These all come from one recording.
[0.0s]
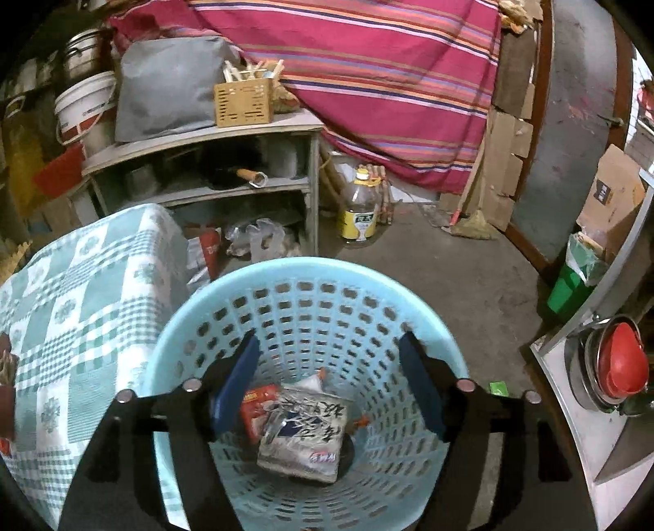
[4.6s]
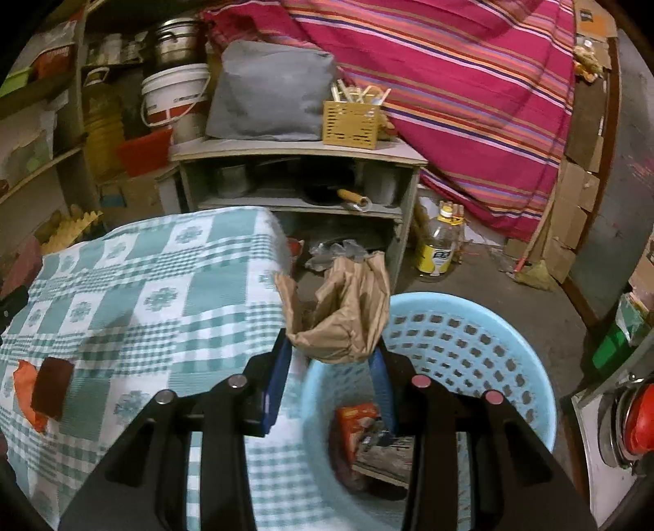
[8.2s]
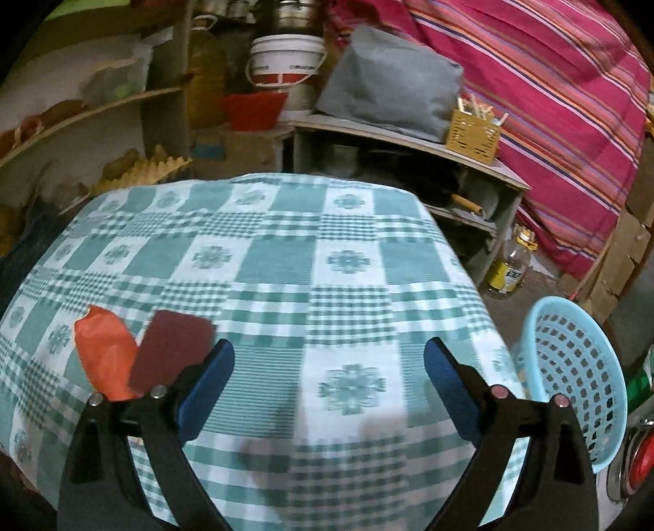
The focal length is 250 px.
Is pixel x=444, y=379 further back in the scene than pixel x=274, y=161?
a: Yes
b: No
b
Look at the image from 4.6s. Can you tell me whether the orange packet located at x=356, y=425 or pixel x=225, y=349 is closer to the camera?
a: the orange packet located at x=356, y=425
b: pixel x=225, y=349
b
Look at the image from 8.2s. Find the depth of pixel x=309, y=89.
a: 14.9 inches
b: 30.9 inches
b
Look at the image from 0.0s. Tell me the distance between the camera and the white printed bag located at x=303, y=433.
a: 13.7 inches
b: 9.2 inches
b
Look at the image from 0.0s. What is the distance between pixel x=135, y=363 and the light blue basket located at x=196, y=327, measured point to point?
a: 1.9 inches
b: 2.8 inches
b
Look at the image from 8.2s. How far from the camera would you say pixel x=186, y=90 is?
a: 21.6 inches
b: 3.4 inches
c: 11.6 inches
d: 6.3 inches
a
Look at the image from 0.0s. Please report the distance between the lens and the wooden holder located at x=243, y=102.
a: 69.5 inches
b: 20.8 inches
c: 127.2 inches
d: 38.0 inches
b
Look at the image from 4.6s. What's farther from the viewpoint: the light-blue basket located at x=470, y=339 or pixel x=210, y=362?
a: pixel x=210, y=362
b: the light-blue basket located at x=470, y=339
b
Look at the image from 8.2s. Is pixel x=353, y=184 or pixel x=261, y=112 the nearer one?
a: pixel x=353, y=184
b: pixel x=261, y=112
a
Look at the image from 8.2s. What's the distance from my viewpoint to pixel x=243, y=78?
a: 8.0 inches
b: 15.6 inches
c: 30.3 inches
c
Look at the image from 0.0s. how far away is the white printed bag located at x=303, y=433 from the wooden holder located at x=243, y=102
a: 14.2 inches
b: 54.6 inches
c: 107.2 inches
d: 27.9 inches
d
